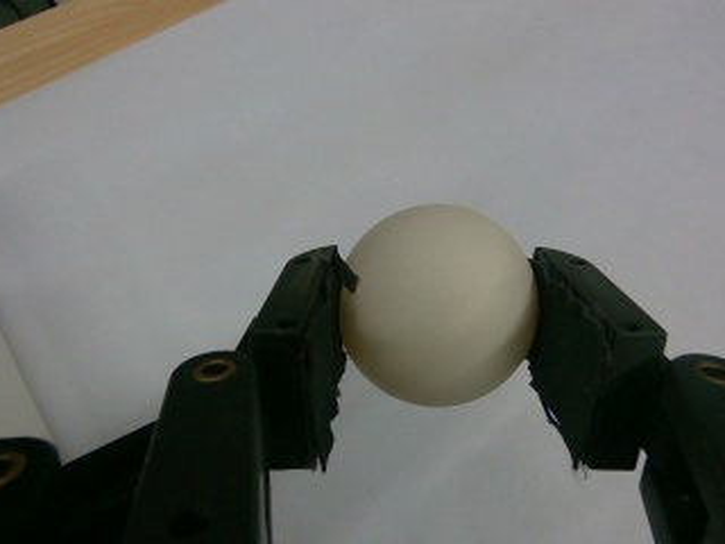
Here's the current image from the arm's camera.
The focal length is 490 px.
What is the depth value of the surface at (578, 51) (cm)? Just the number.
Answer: 29.1
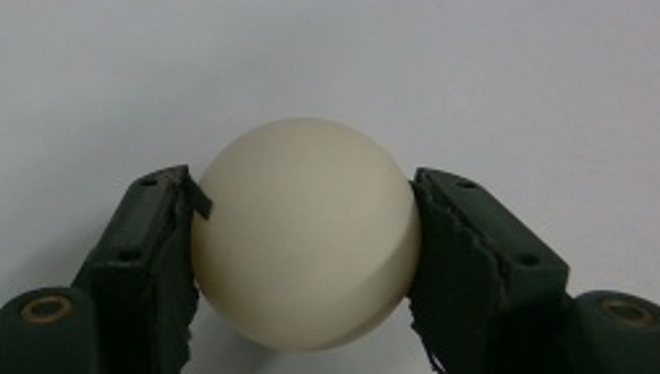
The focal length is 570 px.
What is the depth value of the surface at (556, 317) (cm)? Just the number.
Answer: 6.8
